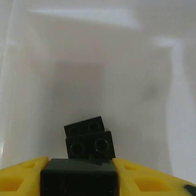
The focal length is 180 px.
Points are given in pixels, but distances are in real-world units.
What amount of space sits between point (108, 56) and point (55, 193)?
11.6cm

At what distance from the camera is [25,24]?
10.2cm

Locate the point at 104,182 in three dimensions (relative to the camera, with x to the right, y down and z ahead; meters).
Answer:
(0.002, 0.034, 0.075)

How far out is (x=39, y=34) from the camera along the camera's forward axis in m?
0.11

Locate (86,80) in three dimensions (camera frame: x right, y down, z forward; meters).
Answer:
(-0.011, -0.017, 0.174)

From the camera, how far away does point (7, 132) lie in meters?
0.09

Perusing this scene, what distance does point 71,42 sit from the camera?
0.13 m

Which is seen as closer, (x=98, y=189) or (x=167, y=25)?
(x=98, y=189)

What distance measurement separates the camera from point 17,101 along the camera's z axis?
10.2 cm

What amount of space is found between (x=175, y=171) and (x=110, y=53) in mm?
100

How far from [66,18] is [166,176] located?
9.8 centimetres

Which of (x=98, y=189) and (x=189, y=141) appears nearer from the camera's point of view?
(x=98, y=189)

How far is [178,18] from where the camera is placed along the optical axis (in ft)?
0.36

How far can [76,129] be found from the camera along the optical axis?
0.14m

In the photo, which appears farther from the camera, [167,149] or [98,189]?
[167,149]

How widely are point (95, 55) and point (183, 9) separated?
0.07 metres

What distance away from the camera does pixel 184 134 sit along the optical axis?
0.401 feet
